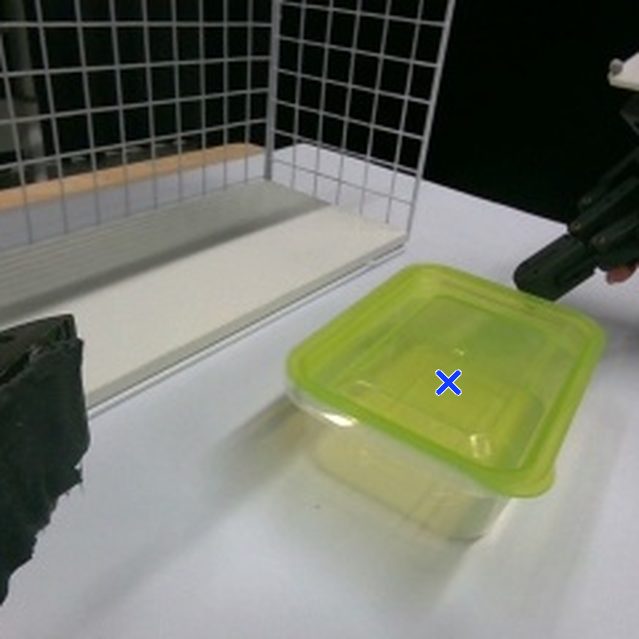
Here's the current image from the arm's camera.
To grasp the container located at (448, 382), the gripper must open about 11.8 centimetres.
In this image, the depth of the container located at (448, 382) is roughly 29.9 centimetres.
